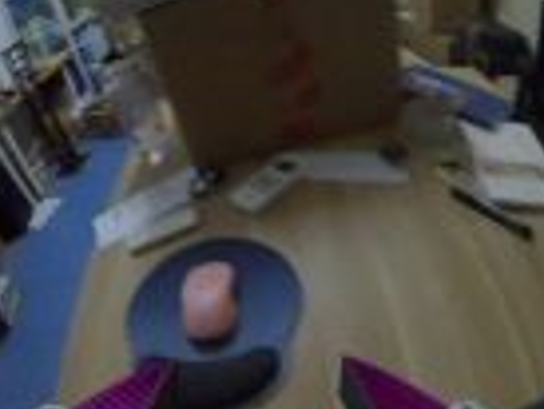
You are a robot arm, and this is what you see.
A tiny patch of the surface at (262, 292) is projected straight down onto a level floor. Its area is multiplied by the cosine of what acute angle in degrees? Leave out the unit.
1
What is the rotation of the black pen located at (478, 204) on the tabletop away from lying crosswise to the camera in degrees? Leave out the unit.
49
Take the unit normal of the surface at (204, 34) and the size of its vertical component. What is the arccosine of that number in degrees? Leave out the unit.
88
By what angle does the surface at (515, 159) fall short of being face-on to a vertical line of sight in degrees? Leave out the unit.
1
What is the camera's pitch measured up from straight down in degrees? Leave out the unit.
49
